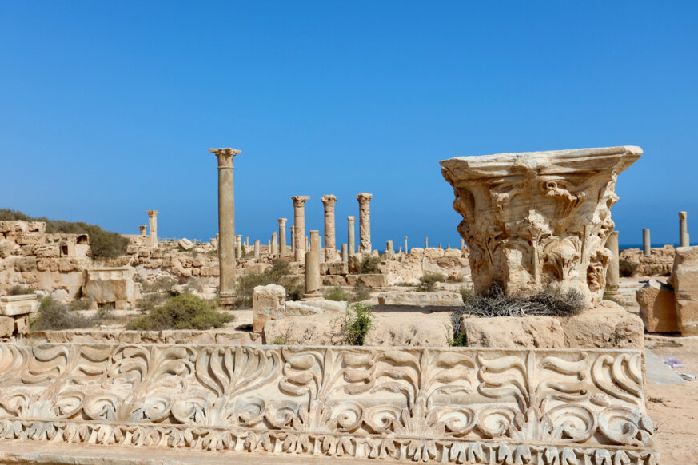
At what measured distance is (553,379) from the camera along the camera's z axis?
7.57 feet

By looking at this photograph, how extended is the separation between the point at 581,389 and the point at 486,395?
1.24 ft

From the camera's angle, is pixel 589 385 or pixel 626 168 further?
pixel 626 168

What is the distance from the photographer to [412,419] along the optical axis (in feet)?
7.20

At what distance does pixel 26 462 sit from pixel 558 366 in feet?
7.40

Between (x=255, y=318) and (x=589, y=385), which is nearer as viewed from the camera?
(x=589, y=385)

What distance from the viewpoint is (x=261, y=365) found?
257 cm

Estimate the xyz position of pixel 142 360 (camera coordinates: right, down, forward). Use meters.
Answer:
(-1.02, 0.63, 2.70)

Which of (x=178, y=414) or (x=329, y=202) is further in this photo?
(x=329, y=202)

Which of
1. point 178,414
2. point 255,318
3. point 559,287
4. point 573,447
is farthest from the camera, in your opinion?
point 255,318

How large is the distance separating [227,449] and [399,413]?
716 millimetres

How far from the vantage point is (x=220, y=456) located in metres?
2.17

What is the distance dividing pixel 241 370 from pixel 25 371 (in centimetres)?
113

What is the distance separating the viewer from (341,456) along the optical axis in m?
2.13

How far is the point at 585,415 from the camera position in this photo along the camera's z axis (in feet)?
6.92

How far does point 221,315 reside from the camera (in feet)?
34.7

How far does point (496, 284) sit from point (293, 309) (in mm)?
2841

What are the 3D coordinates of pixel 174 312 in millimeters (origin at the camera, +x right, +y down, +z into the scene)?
(-3095, 1429, 9762)

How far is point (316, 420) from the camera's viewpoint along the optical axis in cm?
227

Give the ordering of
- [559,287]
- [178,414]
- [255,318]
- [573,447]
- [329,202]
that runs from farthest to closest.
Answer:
[329,202]
[255,318]
[559,287]
[178,414]
[573,447]

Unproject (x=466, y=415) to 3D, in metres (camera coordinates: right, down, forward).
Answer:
(0.47, 0.73, 2.19)

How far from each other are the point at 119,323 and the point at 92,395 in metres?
9.24

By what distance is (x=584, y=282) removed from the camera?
5079mm
